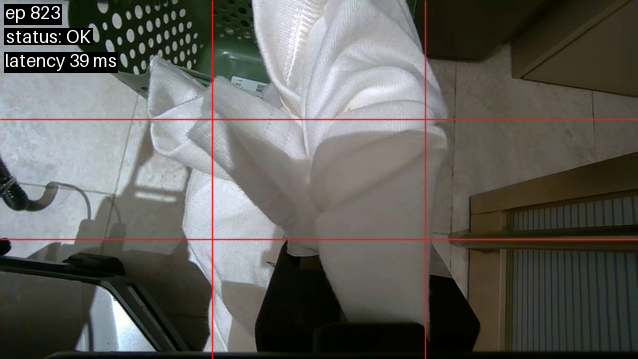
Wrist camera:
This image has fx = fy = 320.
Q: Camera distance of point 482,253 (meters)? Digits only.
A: 0.607
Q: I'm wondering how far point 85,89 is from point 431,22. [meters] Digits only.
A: 0.676
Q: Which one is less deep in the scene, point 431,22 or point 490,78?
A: point 431,22
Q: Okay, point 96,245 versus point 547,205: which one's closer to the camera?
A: point 547,205
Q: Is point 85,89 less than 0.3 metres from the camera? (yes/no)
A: no
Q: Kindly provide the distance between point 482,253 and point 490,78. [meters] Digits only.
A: 0.386
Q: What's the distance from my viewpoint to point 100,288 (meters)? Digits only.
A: 0.344
